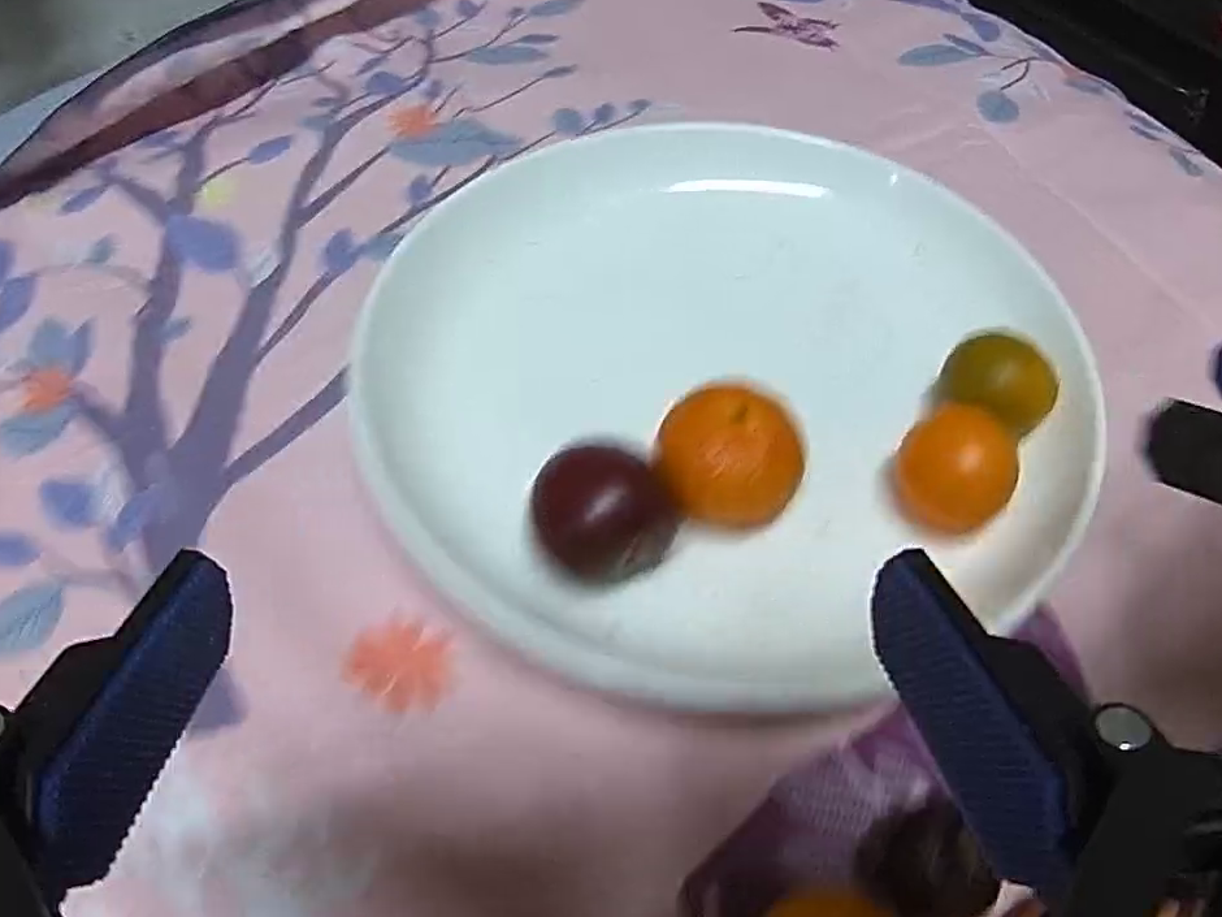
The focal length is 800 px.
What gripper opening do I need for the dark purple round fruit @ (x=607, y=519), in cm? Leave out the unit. 3.5
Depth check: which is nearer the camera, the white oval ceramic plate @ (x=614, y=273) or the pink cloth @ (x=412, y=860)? pink cloth
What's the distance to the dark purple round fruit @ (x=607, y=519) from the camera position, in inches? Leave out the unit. 7.9
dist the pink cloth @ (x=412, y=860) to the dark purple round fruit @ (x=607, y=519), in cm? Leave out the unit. 10.5
